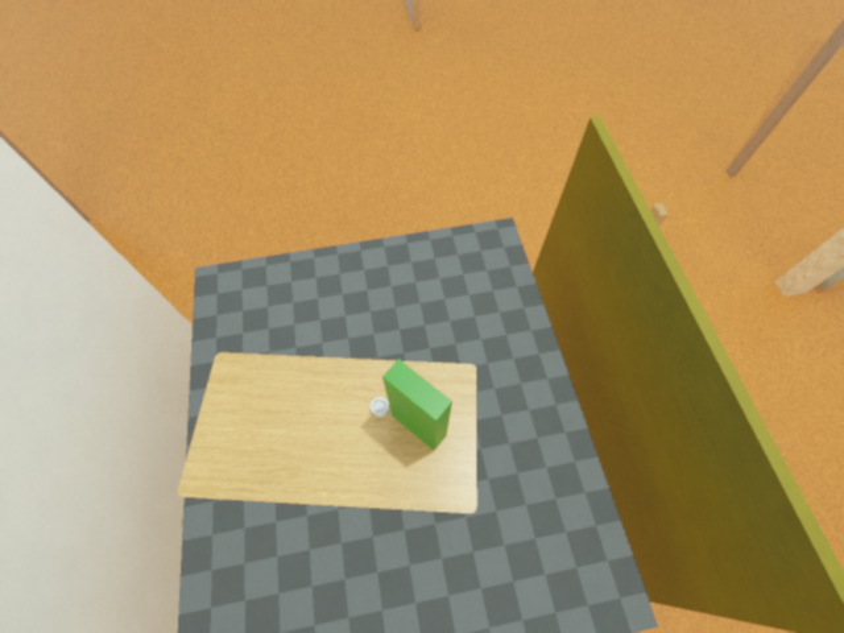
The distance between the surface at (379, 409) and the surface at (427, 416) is 0.24 m.
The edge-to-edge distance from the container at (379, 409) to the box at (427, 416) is 0.01 m.
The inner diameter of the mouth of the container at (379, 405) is 0.03 m.
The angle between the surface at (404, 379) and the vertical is 90°.
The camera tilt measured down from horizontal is 63°.
